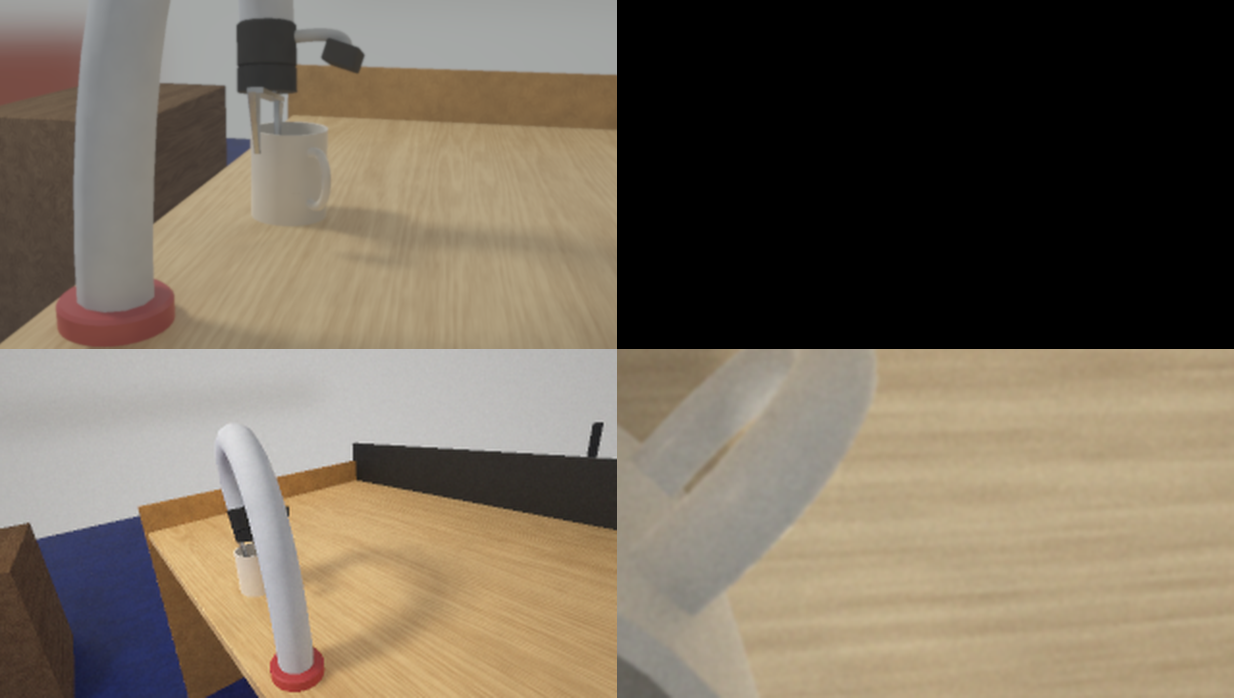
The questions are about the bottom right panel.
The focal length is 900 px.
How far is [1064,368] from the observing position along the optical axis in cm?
19.0

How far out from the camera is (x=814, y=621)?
0.19 metres

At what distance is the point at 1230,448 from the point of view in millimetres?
207

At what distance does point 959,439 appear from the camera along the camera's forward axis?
18.7 centimetres

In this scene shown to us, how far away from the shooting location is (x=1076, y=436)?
0.640 ft

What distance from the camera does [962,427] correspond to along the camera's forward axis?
187 mm

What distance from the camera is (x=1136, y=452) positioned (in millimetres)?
200

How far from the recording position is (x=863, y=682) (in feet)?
0.64

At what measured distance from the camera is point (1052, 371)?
0.19m
